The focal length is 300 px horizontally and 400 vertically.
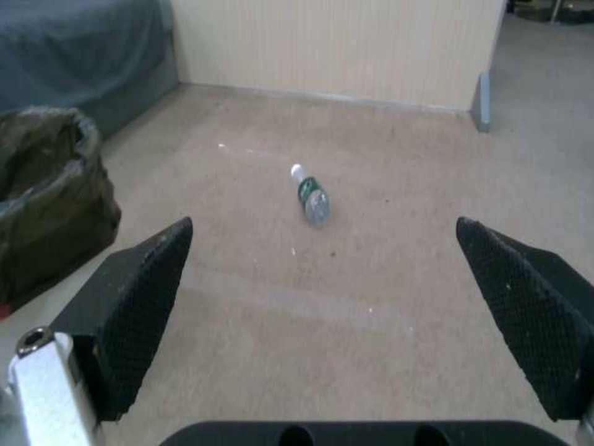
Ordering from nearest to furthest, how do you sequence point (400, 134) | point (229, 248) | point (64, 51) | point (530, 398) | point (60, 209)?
1. point (60, 209)
2. point (530, 398)
3. point (229, 248)
4. point (64, 51)
5. point (400, 134)

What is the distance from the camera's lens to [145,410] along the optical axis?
16.61 inches

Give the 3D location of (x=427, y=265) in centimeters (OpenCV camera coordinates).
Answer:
(26.1, 6.3, 61.0)

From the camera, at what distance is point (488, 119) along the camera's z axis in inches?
41.37

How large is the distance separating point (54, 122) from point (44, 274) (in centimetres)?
19.3

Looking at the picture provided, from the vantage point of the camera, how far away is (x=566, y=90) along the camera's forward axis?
1357mm

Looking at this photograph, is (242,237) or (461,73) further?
(461,73)

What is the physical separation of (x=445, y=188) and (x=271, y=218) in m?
0.47

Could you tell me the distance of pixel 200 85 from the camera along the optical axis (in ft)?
4.52

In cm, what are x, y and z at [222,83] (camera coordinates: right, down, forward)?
(-34.7, -47.6, 136.7)

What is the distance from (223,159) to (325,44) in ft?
1.89

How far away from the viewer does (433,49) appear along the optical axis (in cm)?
111.0

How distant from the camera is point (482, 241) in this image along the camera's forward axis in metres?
0.10

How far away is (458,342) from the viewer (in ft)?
1.60

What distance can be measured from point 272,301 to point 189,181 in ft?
1.42

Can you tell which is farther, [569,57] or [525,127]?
[569,57]

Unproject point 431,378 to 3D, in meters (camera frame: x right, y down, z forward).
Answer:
(0.198, 0.172, 0.448)

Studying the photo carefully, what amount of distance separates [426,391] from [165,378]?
0.39m

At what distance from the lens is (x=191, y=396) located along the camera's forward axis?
0.43 meters

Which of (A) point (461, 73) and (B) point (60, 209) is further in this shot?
(A) point (461, 73)

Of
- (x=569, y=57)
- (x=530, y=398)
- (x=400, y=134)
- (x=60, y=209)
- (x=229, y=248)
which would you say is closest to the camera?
(x=60, y=209)

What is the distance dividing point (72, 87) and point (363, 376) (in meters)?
0.94

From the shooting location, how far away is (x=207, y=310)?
21.28 inches
